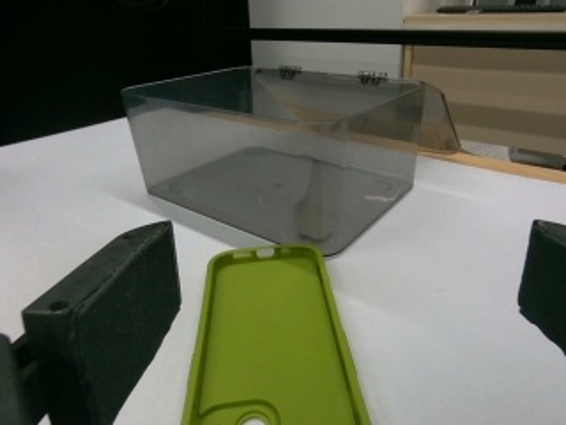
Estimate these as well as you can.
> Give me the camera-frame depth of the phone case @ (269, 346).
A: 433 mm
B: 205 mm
B
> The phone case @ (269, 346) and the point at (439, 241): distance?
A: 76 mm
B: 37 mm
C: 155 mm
C
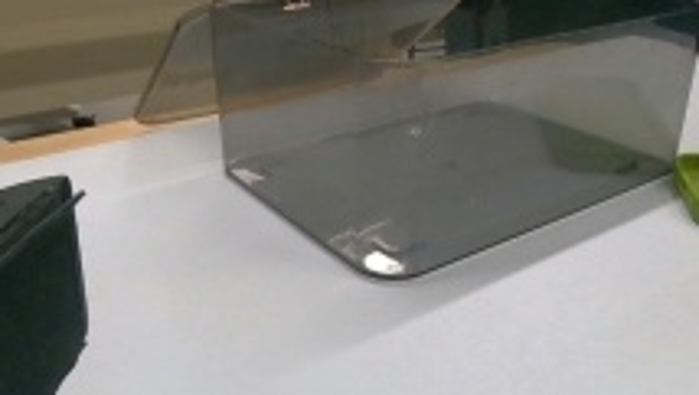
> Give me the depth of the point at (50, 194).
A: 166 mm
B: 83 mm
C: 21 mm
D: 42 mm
B
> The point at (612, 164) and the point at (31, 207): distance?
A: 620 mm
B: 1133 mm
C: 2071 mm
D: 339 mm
D
